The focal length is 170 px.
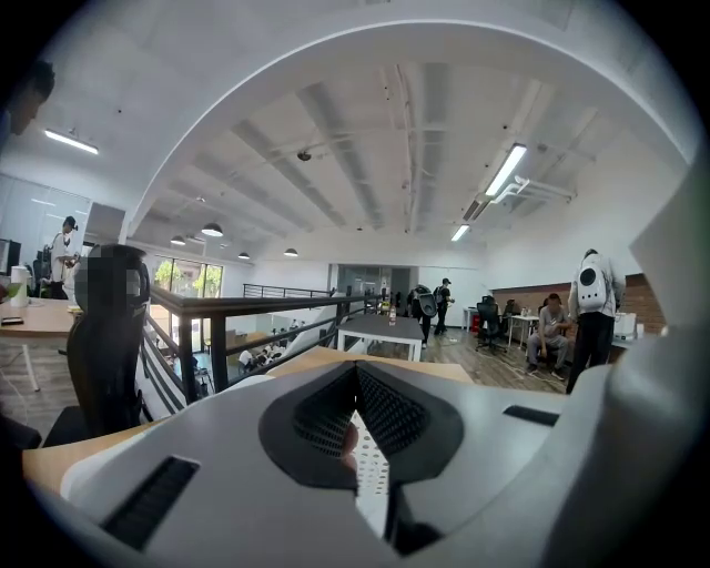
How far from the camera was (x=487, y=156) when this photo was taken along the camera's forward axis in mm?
2053

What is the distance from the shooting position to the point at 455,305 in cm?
547.2

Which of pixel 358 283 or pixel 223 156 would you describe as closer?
pixel 223 156

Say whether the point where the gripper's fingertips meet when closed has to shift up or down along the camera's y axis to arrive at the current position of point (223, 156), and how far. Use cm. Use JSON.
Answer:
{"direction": "up", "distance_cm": 273.4}

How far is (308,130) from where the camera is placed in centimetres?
226.1

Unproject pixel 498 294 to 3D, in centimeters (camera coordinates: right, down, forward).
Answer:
(472.1, 45.9, 453.2)

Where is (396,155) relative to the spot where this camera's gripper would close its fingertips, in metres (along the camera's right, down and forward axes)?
(0.792, -2.436, 2.625)

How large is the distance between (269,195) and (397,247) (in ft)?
15.435

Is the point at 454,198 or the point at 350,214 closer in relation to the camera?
the point at 454,198

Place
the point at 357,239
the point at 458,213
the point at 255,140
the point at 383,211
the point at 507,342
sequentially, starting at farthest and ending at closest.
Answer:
1. the point at 357,239
2. the point at 383,211
3. the point at 458,213
4. the point at 507,342
5. the point at 255,140

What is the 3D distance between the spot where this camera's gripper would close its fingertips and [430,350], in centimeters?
379.9

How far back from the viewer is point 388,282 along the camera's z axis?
20.833 feet

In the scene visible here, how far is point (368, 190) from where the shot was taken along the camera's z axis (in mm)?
4068

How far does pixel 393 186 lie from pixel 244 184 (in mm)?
3904

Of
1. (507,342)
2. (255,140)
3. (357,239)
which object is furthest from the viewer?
(357,239)

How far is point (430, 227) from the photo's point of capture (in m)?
5.547

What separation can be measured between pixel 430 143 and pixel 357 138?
1.243 metres

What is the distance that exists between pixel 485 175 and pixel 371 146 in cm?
230.7

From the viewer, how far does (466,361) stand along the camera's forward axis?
2.571 meters

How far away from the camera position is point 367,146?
8.554 ft

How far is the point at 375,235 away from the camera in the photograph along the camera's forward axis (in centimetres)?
634.4

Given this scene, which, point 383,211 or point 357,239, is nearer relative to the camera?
point 383,211

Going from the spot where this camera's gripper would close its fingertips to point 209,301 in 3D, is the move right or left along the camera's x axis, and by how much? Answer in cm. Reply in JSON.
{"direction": "left", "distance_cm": 60.6}

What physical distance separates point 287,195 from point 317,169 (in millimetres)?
1525

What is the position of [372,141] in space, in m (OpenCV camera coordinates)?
(0.308, -2.445, 2.453)

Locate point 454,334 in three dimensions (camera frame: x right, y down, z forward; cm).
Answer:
(301.8, 163.7, 454.7)

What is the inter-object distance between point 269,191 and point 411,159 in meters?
3.846
